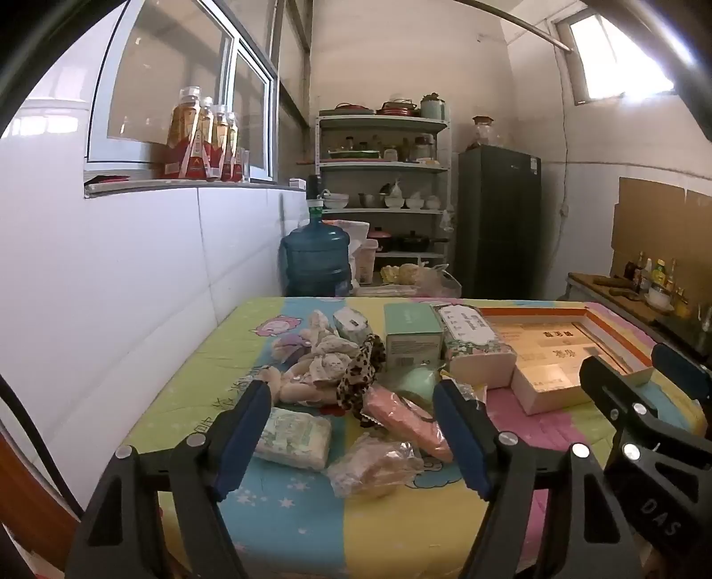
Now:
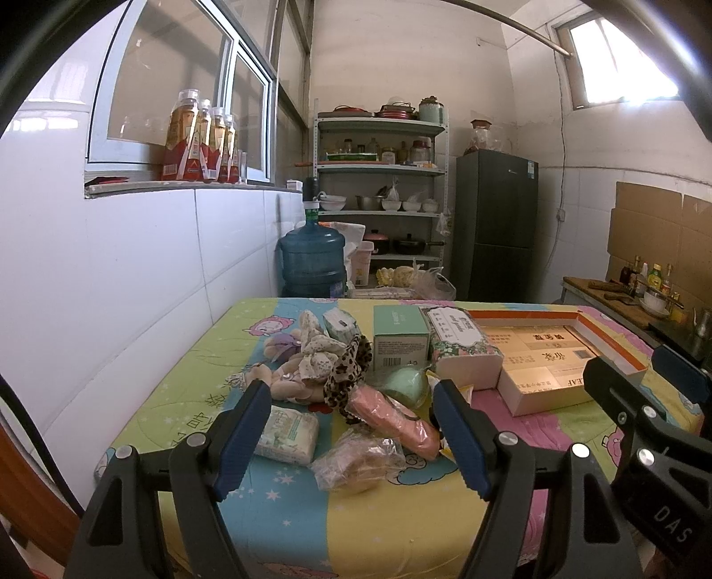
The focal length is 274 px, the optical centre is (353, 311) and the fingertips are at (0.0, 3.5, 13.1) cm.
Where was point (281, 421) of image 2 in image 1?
[293, 425]
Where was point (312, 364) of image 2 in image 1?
[323, 366]
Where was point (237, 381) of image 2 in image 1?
[245, 384]
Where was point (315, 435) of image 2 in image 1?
[329, 439]
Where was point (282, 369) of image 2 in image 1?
[292, 370]
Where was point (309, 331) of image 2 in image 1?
[319, 331]
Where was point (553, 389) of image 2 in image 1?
[565, 387]
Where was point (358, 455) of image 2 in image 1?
[376, 460]
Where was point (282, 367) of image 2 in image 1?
[292, 368]
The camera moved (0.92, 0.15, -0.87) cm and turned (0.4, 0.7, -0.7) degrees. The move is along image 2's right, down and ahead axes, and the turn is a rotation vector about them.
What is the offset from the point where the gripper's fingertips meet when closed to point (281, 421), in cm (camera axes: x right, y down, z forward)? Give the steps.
In image 1: (293, 425)
Lens distortion: small
With the camera's turn undone = (293, 425) rotated by (-0.4, -0.7, 0.7) degrees = (288, 427)
Disparity in x = 288 − 281 = 7 px, too small to triangulate
Depth by eye ≈ 23.4 cm
Right of the camera ≈ -6.7 cm
Down from the camera ≈ 10.2 cm
Offset = (right, down, depth) − fingertips = (-6.7, 10.2, 23.4) − (0.0, 3.5, 13.1) = (-6.7, 6.7, 10.3) cm
Between the fingers? no
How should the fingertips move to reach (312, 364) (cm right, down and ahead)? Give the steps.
In image 1: (323, 366)
Lens distortion: small
With the camera's turn undone = (323, 366) rotated by (-0.4, -0.7, 0.7) degrees = (319, 368)
Disparity in x = 319 − 312 = 7 px, too small to triangulate
Depth by eye ≈ 29.1 cm
Right of the camera ≈ -4.5 cm
Down from the camera ≈ 5.8 cm
Offset = (right, down, depth) − fingertips = (-4.5, 5.8, 29.1) − (0.0, 3.5, 13.1) = (-4.5, 2.3, 16.0) cm
Between the fingers? no
